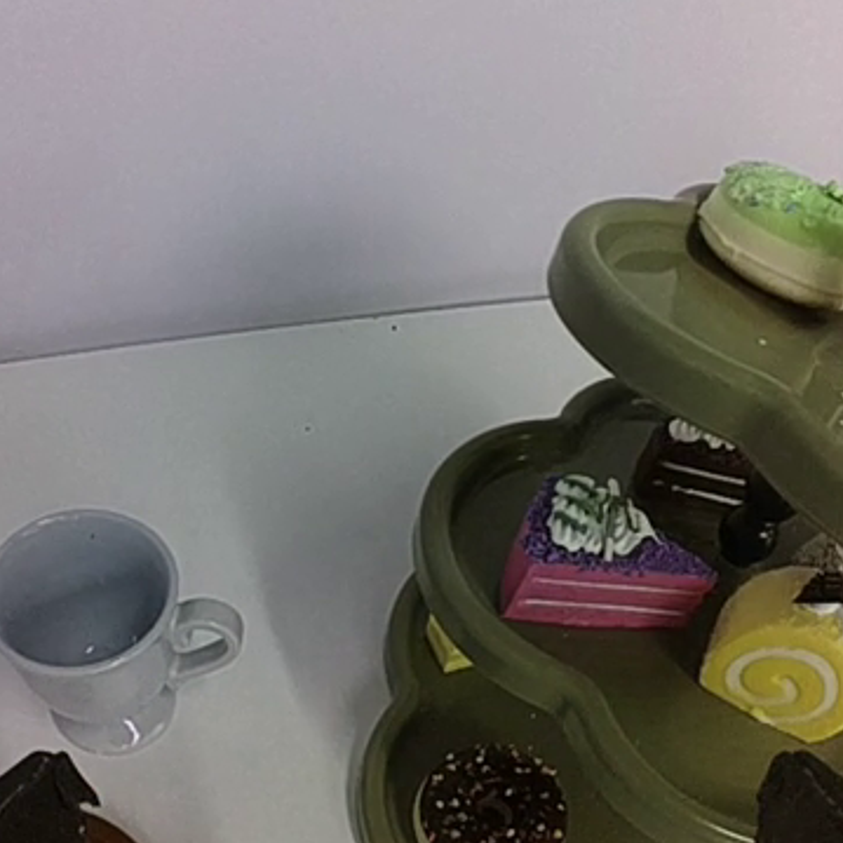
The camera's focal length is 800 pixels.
[request] If we cropped this photo down to only its left half, would the yellow roll still be in it?
[reply] no
[request] If the arm must stay on the far side of the bluish cup from the yellow roll, which side of the bluish cup should it be on, left or right?
[reply] left
[request] When shrinking the frame from the left edge only, which survives the crop longest, the green doughnut near column 783, row 228 or the bluish cup?
[reply] the green doughnut
[request] If x increases rightward in the image, is the image x of the chocolate doughnut near column 494, row 811 minus the image x of the green doughnut near column 783, row 228 positive or negative?
[reply] negative
